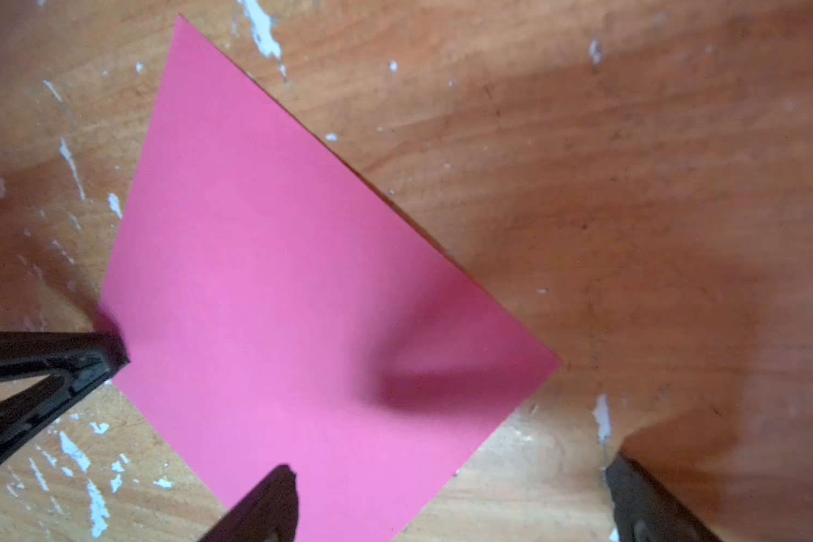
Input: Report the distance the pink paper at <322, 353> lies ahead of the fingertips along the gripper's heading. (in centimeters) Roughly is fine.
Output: 3
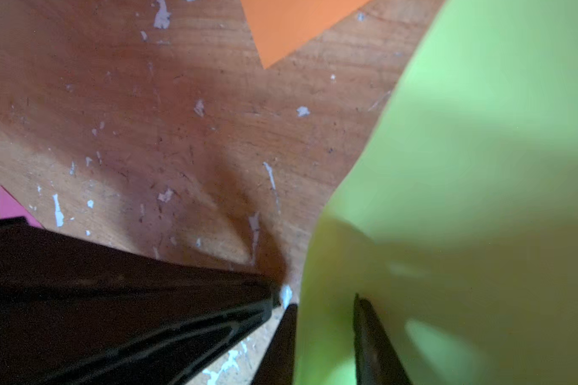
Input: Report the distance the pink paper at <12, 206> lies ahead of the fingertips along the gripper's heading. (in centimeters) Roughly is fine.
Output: 11
